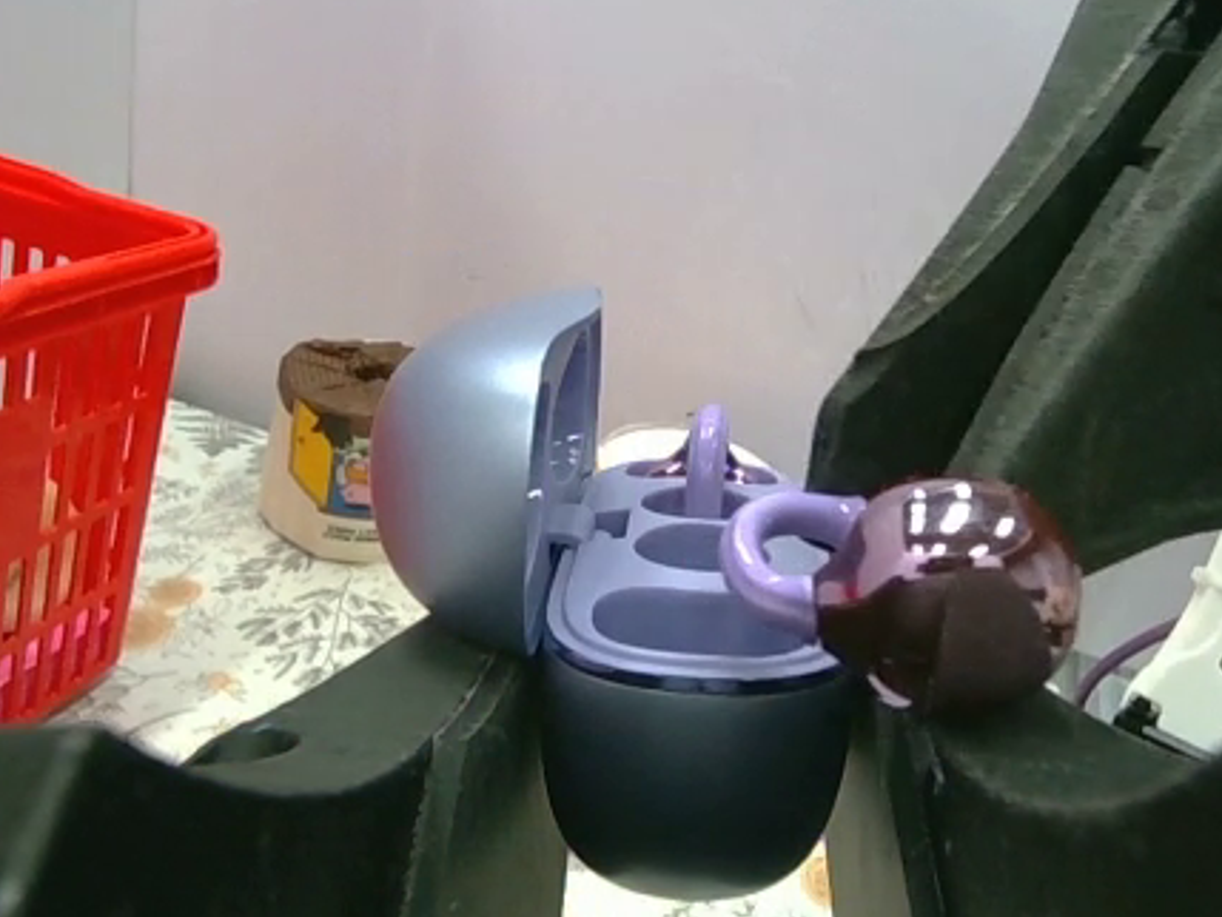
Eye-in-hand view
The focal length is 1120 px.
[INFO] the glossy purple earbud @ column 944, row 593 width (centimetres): 1.7
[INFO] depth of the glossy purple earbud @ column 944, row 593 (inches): 3.1
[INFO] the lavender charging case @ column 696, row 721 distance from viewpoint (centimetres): 8.5
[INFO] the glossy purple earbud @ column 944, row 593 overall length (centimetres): 2.6
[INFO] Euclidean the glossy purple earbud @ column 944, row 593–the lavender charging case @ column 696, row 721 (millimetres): 22
